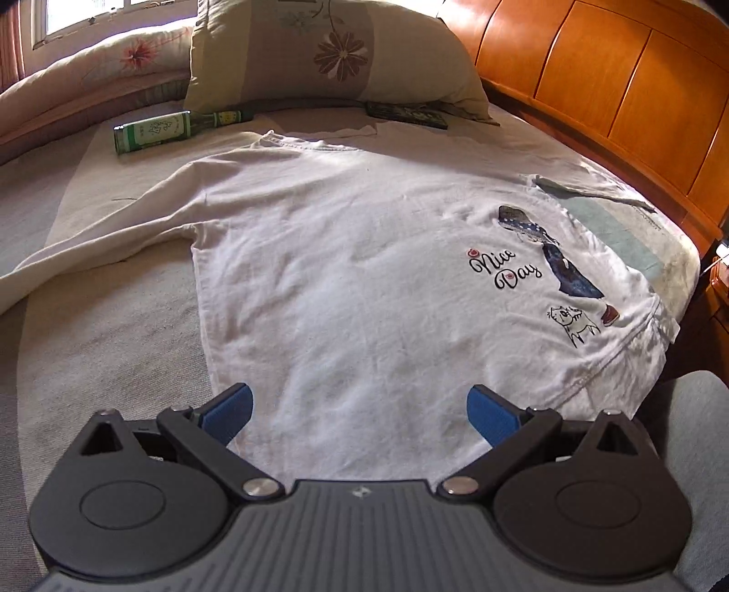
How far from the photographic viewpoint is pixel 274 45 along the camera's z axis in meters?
0.46

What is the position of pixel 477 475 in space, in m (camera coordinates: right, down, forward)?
(0.025, 0.035, 0.062)

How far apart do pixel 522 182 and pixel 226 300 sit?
1.437 feet

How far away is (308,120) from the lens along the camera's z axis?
20.27 inches

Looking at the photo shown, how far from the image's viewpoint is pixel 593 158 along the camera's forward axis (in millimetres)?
689

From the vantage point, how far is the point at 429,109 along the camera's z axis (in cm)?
67.2

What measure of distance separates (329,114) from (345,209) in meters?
0.33

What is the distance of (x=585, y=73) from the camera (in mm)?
594

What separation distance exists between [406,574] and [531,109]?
1.10 metres

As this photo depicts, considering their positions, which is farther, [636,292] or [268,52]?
[268,52]

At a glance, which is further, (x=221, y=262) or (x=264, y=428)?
(x=221, y=262)

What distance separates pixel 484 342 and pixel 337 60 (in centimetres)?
57.4

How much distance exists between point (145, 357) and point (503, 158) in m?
0.58

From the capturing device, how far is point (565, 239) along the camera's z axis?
36.7 centimetres

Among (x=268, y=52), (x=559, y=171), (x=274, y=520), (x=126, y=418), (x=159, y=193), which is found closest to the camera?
(x=274, y=520)

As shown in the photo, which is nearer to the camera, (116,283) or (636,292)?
(116,283)

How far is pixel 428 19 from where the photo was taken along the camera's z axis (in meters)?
0.58

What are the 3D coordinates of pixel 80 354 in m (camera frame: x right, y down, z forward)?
(-0.204, 0.034, 0.183)

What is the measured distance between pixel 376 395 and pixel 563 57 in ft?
3.38

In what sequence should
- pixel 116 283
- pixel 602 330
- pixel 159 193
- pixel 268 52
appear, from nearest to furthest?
pixel 116 283, pixel 602 330, pixel 159 193, pixel 268 52

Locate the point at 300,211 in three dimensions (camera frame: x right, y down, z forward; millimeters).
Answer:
(-60, -95, 323)

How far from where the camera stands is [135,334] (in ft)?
0.67

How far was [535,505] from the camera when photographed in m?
0.05
